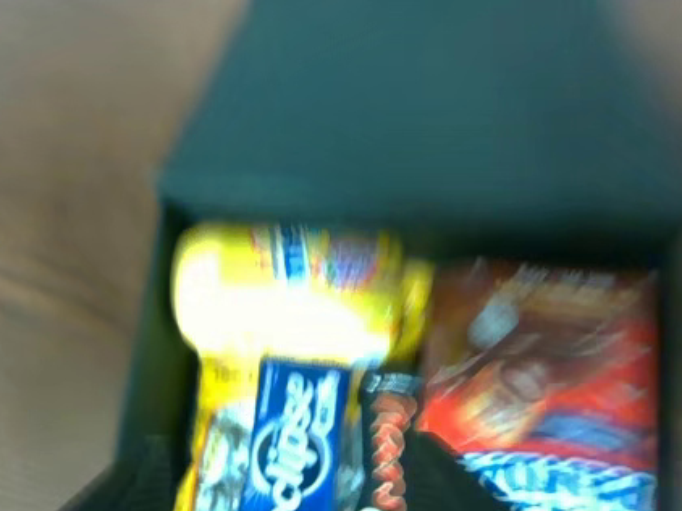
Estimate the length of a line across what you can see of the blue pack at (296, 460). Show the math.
Real span ≈ 3.4 cm
Edges: (251, 454), (336, 466)
Span in the image = √((336 − 251)² + (466 − 454)²) = 86 px
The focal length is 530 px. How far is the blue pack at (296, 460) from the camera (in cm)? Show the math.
Depth = focal length × real span / span in the image = 530 × 3.4 / 86 = 21.0 cm
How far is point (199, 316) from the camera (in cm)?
21.7
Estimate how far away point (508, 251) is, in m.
0.207
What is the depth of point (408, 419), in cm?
21.1
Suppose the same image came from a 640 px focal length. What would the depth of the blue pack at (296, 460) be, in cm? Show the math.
Depth = focal length × real span / span in the image = 640 × 3.4 / 86 = 25.3 cm
